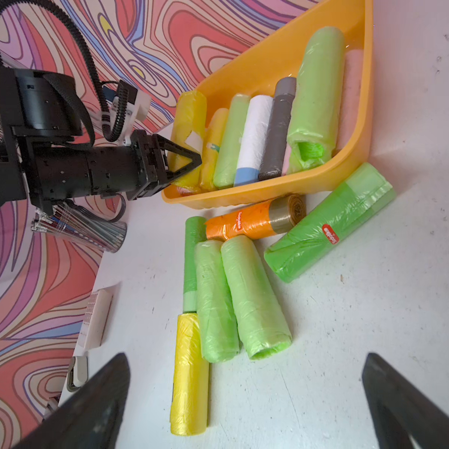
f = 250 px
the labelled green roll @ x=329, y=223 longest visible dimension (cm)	14.2
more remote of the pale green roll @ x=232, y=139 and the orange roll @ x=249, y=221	pale green roll
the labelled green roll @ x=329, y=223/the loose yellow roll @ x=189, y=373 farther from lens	loose yellow roll
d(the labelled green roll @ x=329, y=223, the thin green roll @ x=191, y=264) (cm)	22.4
